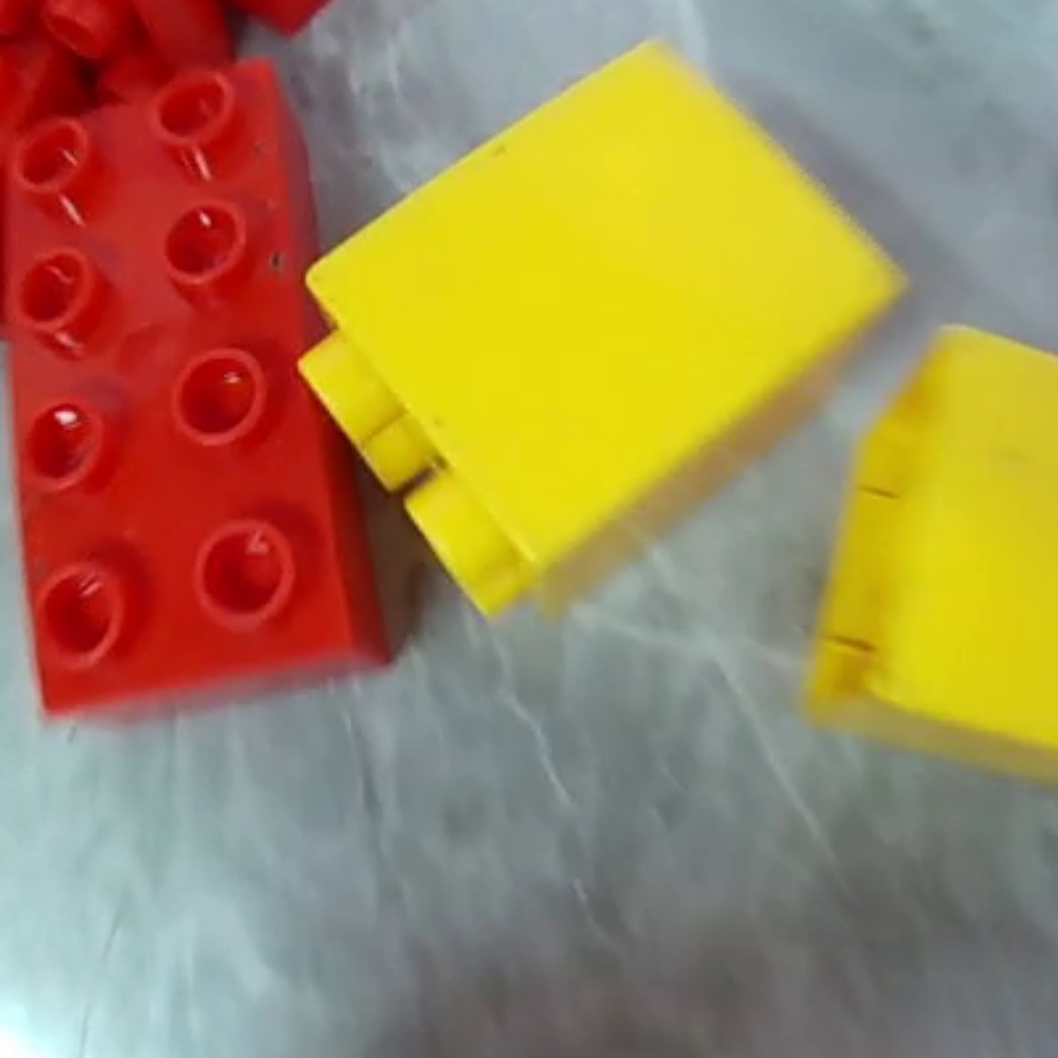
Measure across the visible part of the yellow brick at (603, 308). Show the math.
Physical size ≈ 4.4 cm
Opposite edges: (380, 479), (794, 164)
Size in the image = √((794 - 380)² + (479 - 164)²) = 520 px
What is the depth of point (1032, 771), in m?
0.11
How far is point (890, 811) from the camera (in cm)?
11.1
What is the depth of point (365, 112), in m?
0.12
